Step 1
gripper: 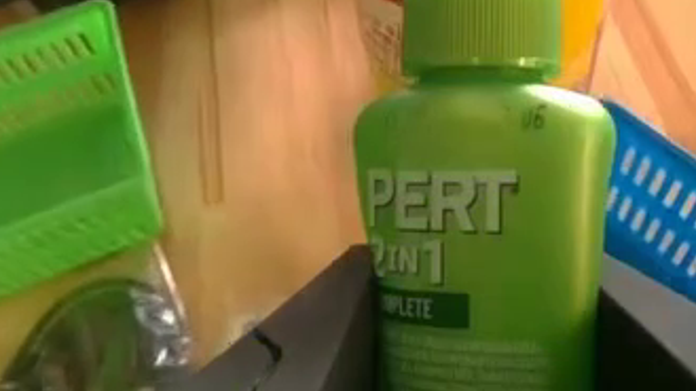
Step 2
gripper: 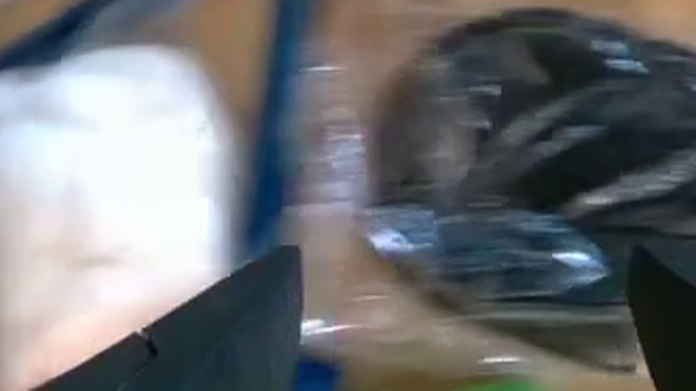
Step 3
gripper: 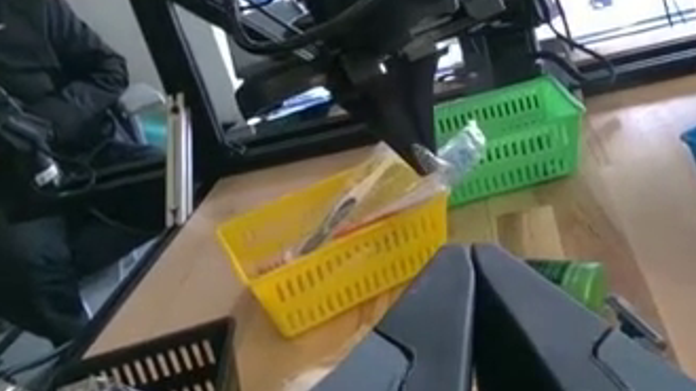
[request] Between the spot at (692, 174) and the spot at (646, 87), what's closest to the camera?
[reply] spot at (692, 174)
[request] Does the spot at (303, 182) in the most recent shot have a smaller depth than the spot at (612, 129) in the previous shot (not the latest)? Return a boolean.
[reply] false
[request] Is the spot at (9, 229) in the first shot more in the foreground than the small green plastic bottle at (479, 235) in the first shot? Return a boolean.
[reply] false
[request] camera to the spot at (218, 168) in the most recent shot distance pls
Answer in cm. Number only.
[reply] 80.0
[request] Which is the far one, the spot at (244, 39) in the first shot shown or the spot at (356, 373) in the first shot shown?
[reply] spot at (244, 39) in the first shot shown
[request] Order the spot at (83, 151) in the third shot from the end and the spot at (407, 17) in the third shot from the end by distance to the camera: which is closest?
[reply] spot at (407, 17) in the third shot from the end
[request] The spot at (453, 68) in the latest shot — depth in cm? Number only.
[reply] 76.6
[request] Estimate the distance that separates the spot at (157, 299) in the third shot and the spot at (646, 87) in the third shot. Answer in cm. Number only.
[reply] 51.1
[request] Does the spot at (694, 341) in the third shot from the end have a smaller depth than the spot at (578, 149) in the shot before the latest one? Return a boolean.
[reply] true
